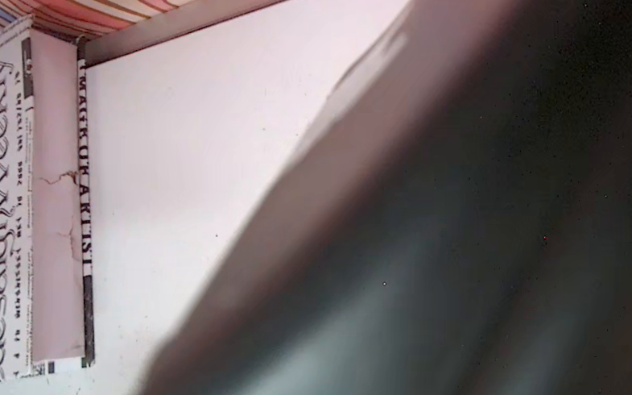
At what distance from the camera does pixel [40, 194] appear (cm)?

About 45.8 cm.

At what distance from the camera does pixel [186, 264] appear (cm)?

About 40.5 cm.

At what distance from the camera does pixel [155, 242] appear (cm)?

About 42.7 cm.

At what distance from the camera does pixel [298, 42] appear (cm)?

About 36.9 cm.

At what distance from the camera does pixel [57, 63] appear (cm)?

About 49.5 cm.

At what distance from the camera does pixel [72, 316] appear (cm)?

About 45.0 cm.

